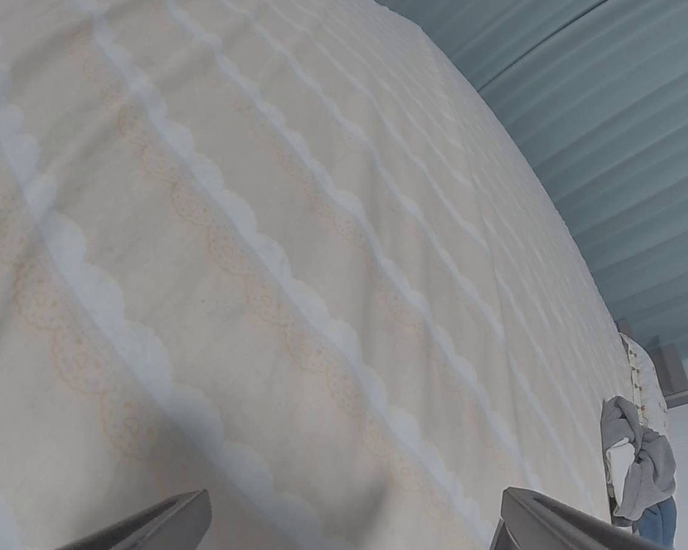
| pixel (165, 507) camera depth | 6.0 cm |
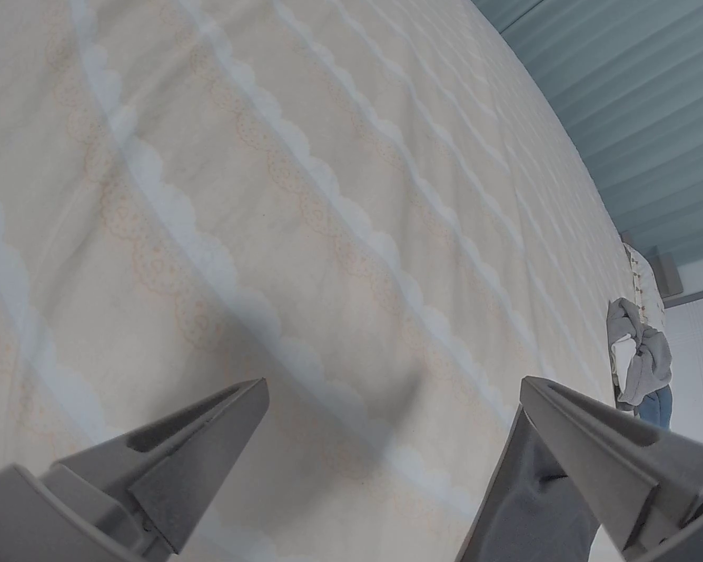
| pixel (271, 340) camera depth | 11.6 cm |
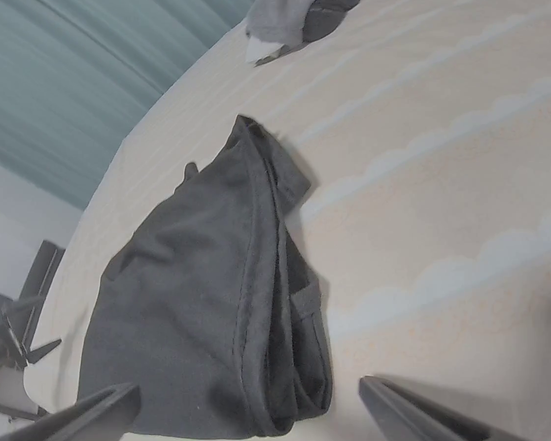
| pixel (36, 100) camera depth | 130.7 cm |
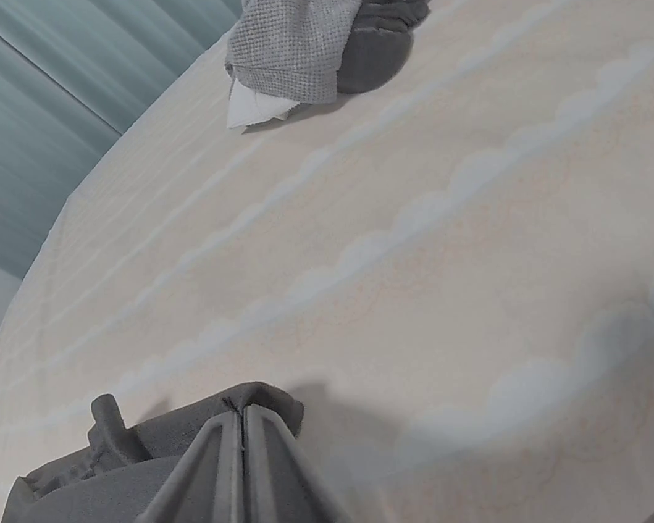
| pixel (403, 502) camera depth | 8.4 cm |
